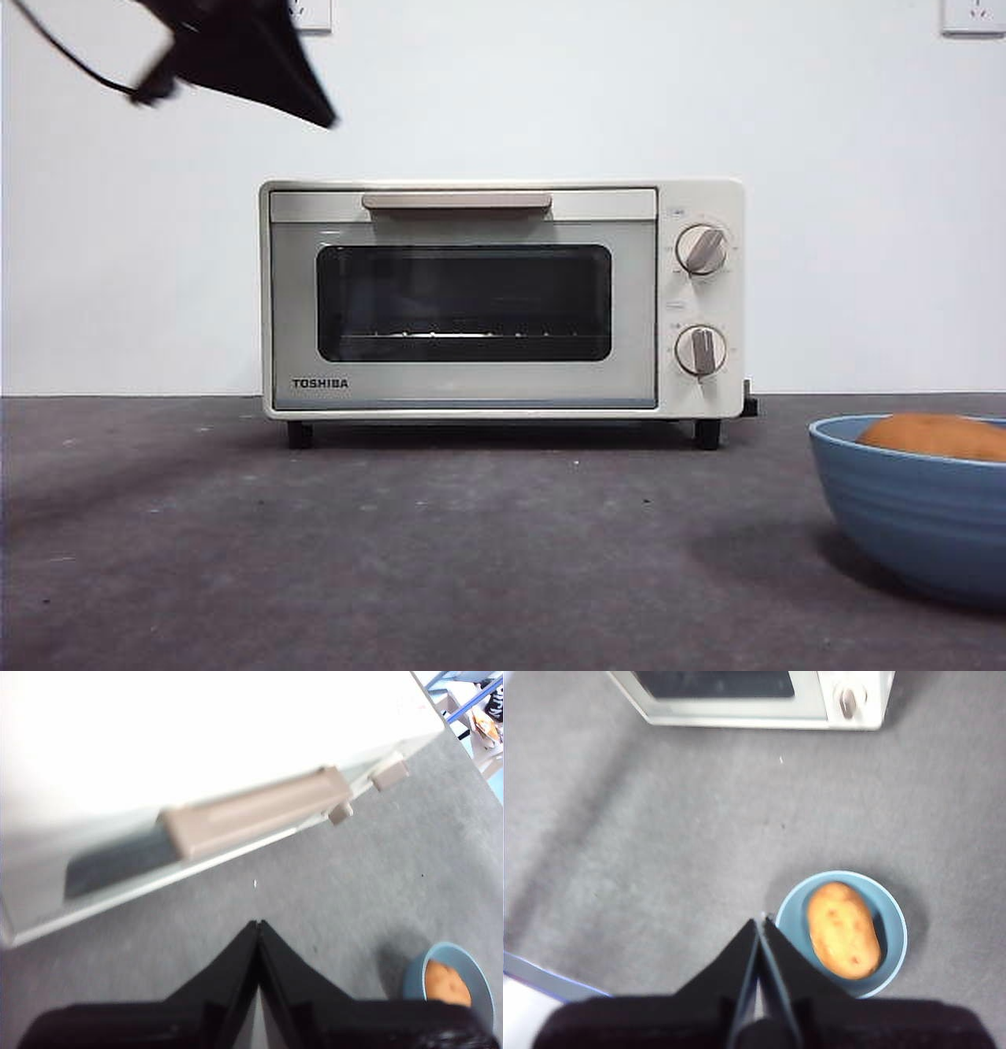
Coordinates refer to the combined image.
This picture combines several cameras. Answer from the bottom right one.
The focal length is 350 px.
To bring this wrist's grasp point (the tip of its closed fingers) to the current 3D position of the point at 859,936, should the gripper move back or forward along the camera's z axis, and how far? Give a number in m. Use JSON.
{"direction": "forward", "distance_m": 0.192}

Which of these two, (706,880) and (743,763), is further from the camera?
(743,763)

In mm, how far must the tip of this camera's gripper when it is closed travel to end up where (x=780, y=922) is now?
225

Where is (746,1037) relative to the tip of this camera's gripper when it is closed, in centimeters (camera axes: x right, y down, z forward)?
(-0.3, 1.4, -5.4)

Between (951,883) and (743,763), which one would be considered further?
(743,763)

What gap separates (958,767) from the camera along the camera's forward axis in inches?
16.19

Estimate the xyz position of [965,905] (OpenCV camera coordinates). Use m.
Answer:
(0.205, 0.047, 0.357)

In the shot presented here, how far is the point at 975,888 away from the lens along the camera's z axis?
36.0 cm

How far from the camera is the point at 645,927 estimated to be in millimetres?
465

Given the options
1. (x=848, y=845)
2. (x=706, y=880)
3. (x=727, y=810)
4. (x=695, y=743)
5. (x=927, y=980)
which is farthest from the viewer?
(x=695, y=743)

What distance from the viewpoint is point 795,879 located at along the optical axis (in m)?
0.424

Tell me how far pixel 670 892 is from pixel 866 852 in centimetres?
25.7

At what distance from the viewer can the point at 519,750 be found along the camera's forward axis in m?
0.706

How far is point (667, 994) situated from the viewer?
0.423 meters

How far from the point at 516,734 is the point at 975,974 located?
888 millimetres

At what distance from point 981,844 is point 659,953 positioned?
0.388 meters

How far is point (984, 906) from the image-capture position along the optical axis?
0.351 m

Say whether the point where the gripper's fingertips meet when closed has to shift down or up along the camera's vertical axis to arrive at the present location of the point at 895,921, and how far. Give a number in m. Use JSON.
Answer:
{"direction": "down", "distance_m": 0.033}

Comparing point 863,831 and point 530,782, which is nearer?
point 863,831

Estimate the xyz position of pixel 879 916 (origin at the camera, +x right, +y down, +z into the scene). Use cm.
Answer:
(12.0, 5.8, 36.0)

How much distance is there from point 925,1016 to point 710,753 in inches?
20.83

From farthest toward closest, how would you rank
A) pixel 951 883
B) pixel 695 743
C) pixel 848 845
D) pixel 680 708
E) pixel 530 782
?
1. pixel 530 782
2. pixel 695 743
3. pixel 680 708
4. pixel 848 845
5. pixel 951 883

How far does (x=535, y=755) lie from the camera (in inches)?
26.83

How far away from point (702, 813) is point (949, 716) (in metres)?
0.340

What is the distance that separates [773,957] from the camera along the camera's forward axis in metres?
0.099

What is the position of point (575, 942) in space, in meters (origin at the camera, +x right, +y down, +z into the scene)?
(-0.255, 0.115, 0.490)

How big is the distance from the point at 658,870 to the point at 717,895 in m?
0.100
